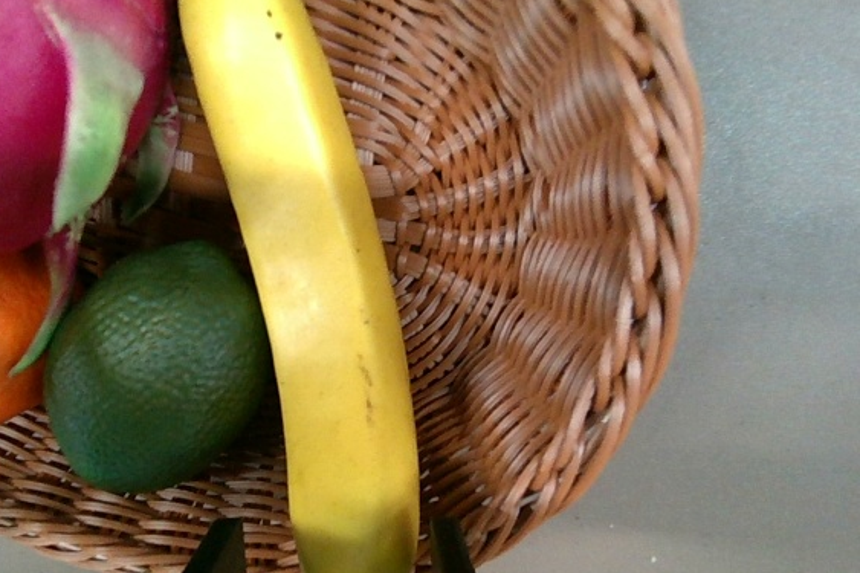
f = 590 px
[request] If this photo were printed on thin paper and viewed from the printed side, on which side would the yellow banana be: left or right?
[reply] left
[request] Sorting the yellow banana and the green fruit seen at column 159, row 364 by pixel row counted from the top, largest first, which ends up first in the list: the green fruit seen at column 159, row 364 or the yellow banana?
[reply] the green fruit
